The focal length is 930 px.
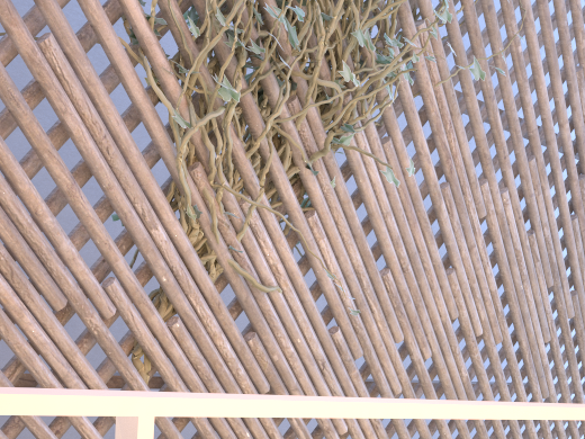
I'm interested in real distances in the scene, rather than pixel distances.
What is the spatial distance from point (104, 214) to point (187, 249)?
191 mm

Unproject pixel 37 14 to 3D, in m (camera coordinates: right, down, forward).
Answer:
(-0.45, -0.33, 2.00)

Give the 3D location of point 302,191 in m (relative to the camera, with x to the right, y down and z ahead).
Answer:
(0.02, -0.06, 2.51)

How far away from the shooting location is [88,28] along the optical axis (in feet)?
6.82

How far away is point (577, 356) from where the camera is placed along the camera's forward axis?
370 cm

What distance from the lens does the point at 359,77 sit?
266 centimetres

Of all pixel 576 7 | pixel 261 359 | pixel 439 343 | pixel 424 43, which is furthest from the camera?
pixel 576 7

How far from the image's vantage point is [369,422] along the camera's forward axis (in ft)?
8.78

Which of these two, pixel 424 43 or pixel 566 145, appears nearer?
pixel 424 43

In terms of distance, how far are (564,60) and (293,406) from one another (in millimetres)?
2990

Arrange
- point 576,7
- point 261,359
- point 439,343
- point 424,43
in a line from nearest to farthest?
point 261,359
point 424,43
point 439,343
point 576,7

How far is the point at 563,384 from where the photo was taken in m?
3.51

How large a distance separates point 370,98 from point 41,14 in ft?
2.86

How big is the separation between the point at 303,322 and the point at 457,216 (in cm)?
67

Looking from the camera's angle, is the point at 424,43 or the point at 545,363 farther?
the point at 545,363

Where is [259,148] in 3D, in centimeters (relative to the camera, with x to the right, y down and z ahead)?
(-7, -14, 235)

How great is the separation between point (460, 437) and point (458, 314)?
16.0 inches

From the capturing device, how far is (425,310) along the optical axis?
2830mm

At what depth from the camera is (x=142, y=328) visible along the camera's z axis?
208 cm

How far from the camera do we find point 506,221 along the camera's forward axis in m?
3.10

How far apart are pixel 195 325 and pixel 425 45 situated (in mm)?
850

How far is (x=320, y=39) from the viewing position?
234 centimetres

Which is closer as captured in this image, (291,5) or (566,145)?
(291,5)
